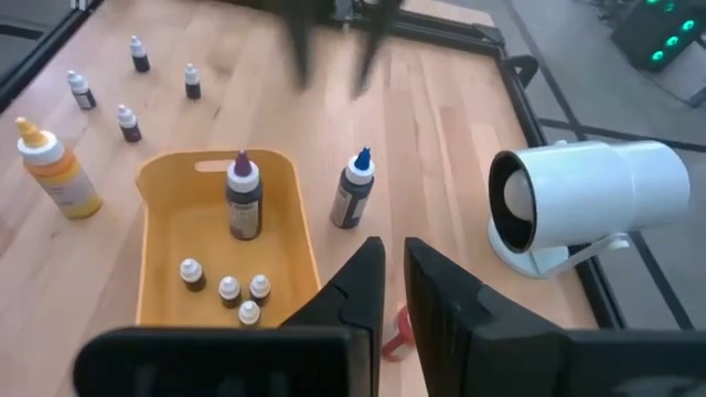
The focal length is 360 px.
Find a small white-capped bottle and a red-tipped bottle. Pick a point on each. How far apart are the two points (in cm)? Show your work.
Small white-capped bottle: at (192, 275), depth ≈ 31.7 cm
Red-tipped bottle: at (244, 191), depth ≈ 32.1 cm
Difference in the image plane ≈ 8.7 cm
Depth difference = 32.1 − 31.7 = 0.4 cm
Straight-line distance = √(difference in the image plane² + depth difference²) = √(8.7² + 0.4²) = 8.7 cm
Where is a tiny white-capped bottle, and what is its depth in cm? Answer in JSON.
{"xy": [228, 287], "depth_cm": 31.4}
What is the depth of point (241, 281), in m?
0.355
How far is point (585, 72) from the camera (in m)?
2.705
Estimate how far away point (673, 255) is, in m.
1.736
